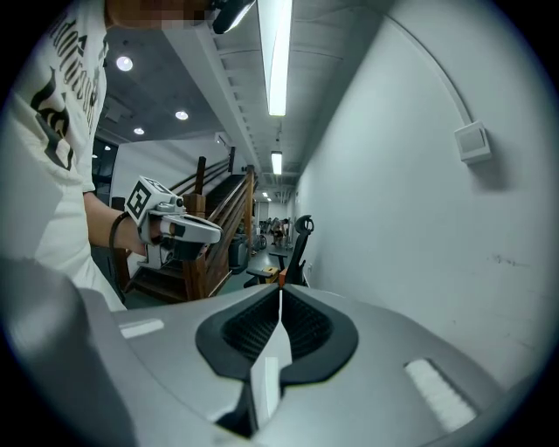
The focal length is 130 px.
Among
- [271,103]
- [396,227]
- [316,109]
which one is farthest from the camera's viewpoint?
[316,109]

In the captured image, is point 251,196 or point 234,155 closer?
point 251,196

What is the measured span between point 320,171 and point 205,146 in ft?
11.623

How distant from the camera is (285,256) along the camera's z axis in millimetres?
1633

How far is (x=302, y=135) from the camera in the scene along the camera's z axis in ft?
6.927

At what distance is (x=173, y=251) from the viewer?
0.725ft

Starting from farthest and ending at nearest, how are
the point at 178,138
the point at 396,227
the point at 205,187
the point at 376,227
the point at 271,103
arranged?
the point at 178,138, the point at 205,187, the point at 271,103, the point at 376,227, the point at 396,227

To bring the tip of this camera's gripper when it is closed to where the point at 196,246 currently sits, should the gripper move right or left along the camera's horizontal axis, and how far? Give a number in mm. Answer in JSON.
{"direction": "left", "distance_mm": 162}

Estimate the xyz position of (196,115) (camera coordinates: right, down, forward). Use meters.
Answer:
(-3.297, -4.136, 3.778)

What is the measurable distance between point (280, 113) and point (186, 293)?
240.7 cm

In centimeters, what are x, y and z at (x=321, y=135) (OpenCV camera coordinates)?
(52.8, -113.5, 152.1)

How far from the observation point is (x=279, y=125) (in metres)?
1.859

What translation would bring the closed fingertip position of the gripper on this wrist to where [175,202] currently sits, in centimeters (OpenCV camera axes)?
(-20.9, -9.3, 12.0)

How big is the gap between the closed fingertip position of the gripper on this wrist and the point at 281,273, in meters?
1.194

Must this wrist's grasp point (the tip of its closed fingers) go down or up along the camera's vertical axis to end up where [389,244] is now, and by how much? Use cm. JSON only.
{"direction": "down", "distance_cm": 4.8}

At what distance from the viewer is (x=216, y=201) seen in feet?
11.064

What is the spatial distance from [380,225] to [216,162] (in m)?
4.806

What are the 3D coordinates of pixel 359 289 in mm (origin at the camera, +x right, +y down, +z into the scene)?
(452, 395, 655)

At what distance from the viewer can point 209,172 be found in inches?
140.22

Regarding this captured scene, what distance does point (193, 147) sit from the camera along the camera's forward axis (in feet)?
8.994

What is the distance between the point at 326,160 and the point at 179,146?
3.058 m

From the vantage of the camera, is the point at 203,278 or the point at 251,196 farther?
the point at 251,196

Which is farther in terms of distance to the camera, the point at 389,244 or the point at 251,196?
the point at 251,196

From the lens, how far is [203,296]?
108.3 cm

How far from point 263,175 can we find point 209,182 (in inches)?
65.46

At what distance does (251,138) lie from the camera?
2.246m

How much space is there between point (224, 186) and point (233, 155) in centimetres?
190.0
